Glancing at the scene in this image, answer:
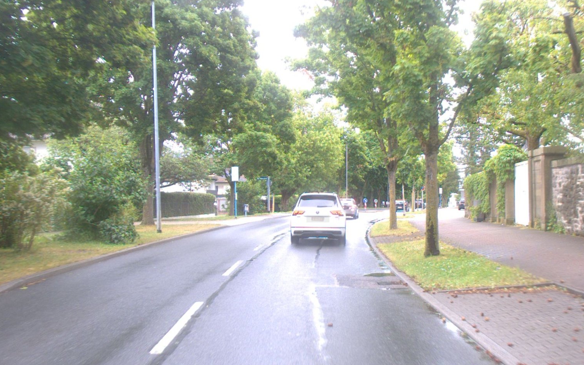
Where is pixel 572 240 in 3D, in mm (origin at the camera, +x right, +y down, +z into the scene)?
(7280, 1436, 15959)

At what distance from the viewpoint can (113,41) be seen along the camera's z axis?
12988mm

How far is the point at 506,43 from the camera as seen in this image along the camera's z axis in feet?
38.3

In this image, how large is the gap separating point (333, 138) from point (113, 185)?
5896 centimetres

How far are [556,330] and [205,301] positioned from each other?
4.97 m

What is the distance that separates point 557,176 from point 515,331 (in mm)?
12764

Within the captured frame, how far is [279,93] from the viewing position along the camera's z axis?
47.8 metres

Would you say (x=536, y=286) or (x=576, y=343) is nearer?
(x=576, y=343)

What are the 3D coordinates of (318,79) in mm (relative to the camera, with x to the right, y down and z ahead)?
(1138, -4247, 27108)

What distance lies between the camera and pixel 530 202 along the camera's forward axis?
20.5 metres

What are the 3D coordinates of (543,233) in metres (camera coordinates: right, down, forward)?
(7.55, 1.46, 18.47)

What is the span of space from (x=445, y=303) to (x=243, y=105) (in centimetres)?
1960

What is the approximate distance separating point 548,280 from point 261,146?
3635cm

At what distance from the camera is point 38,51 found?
35.1 ft

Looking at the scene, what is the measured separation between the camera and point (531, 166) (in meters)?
20.4

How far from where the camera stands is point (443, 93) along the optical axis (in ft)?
41.8

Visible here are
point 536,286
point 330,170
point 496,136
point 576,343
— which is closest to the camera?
point 576,343

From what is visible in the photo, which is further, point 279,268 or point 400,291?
point 279,268

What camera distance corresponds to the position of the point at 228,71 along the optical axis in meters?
28.9

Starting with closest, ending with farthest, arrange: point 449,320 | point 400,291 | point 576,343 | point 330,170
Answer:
1. point 576,343
2. point 449,320
3. point 400,291
4. point 330,170

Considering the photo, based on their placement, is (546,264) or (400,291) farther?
(546,264)

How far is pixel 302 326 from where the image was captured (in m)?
7.67

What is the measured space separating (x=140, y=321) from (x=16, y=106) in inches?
262
